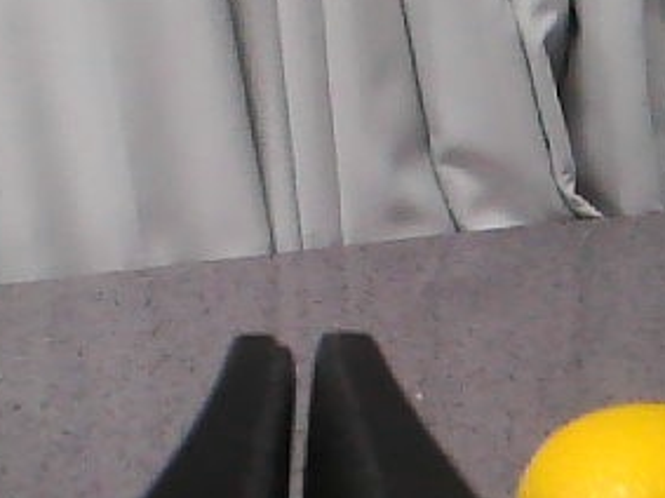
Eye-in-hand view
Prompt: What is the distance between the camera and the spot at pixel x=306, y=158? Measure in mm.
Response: 725

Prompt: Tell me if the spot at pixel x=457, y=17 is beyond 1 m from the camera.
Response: no

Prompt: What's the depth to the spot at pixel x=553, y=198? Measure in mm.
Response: 751

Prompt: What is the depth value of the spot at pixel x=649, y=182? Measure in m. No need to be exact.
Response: 0.75

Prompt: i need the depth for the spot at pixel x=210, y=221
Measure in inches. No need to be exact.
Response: 29

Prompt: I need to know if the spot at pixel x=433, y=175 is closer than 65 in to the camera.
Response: yes

